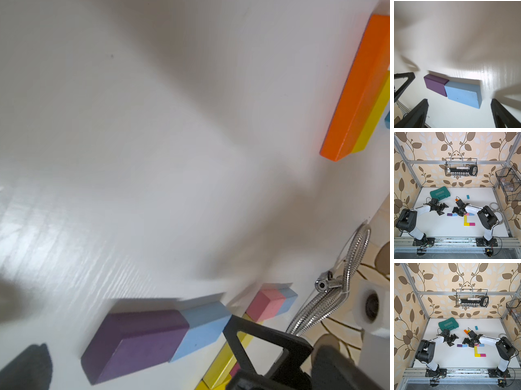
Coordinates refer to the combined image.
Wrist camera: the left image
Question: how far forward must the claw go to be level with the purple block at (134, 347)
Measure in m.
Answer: 0.029

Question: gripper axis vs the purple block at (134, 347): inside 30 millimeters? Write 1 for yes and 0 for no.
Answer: 0

